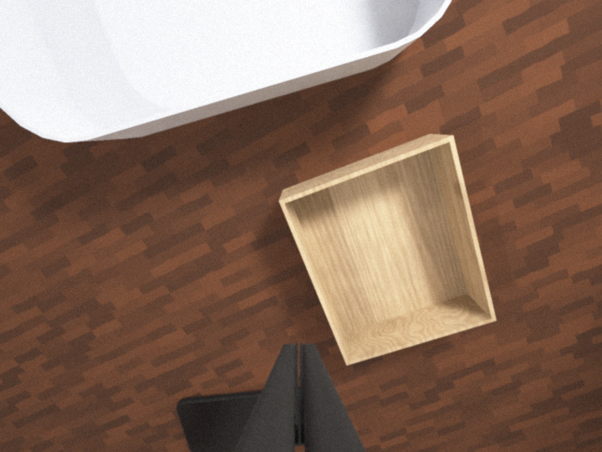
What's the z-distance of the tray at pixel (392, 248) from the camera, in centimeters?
28.1
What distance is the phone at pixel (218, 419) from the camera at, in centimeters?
33.6
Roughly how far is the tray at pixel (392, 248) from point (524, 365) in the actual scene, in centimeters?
19.2
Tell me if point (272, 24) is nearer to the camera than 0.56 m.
yep
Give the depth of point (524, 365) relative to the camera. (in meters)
0.319
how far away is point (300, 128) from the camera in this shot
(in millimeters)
254
